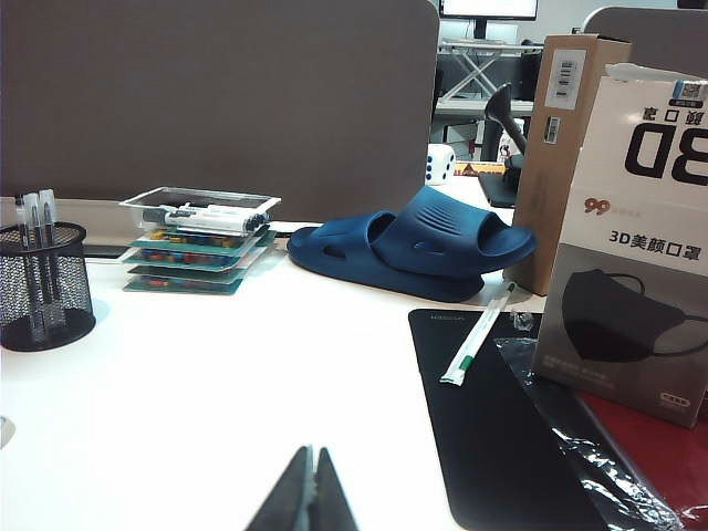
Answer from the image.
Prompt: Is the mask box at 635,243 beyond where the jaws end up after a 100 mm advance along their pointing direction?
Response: Yes.

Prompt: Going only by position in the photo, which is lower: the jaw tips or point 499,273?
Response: In the photo, the jaw tips appear lower than point 499,273.

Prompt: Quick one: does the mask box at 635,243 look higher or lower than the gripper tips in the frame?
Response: In the frame, the mask box at 635,243 appears higher than the gripper tips.

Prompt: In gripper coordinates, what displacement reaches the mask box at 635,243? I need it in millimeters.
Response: It's 201 mm to the right, 96 mm down and 259 mm forward in the gripper's frame.

